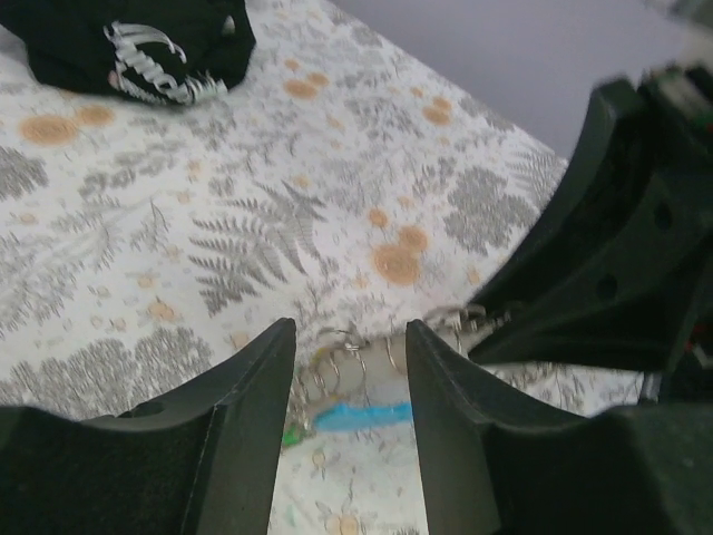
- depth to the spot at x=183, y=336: 0.284 m
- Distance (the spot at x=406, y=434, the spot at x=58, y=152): 0.347 m
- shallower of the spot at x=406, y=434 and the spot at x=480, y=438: the spot at x=480, y=438
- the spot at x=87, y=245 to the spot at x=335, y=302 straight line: 0.182 m
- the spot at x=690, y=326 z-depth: 0.142 m
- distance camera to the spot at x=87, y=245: 0.303 m
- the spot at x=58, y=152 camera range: 0.345 m
